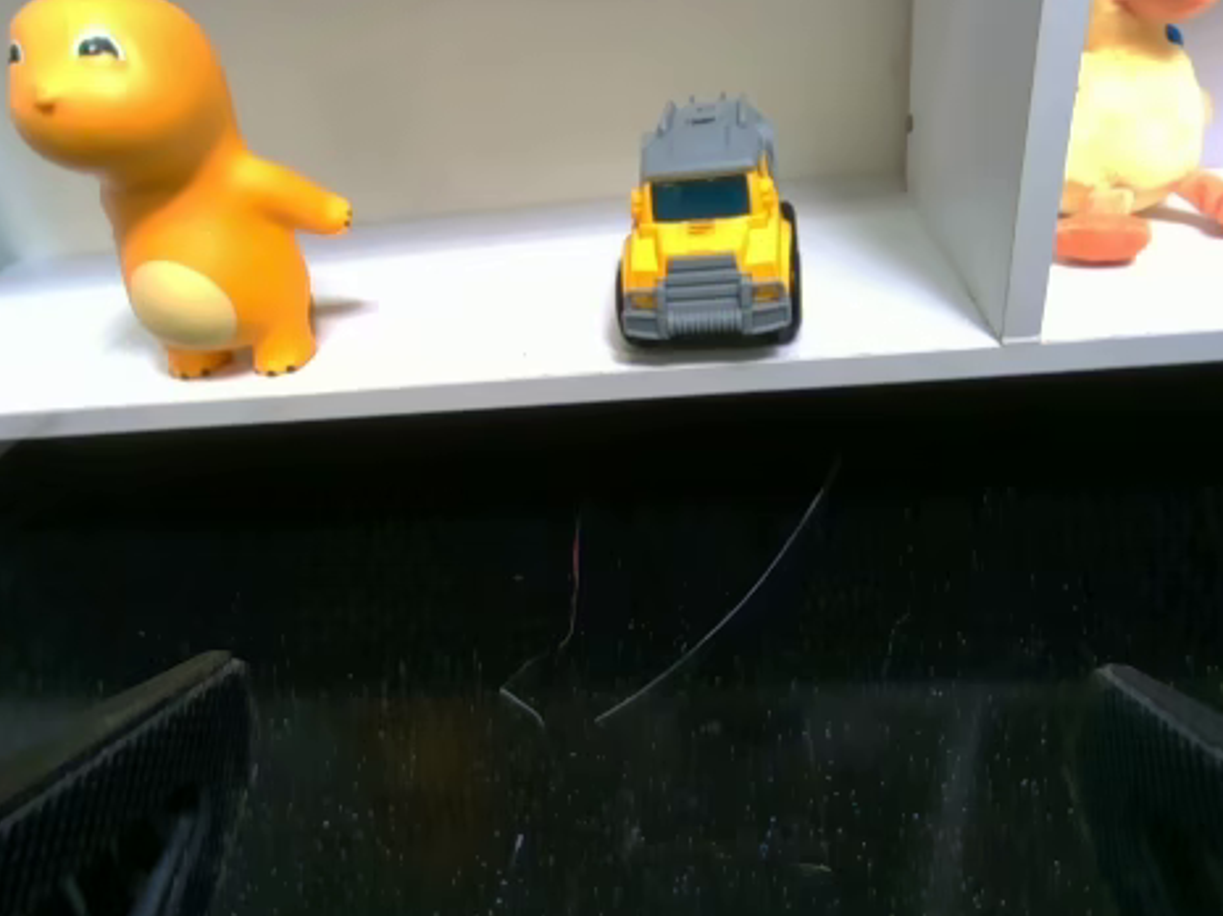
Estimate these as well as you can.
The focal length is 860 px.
Not the length, the width: how wide is the yellow toy truck located at x=711, y=261?
A. 12 mm B. 26 mm C. 54 mm
C
Judging from the image, how far is the yellow toy truck located at x=711, y=261 from the yellow duck plush located at x=1142, y=101?
A. 76 mm B. 296 mm C. 188 mm D. 119 mm
C
Guess how far the yellow duck plush located at x=1142, y=101 is from the lens.
A. 318 mm B. 169 mm
A
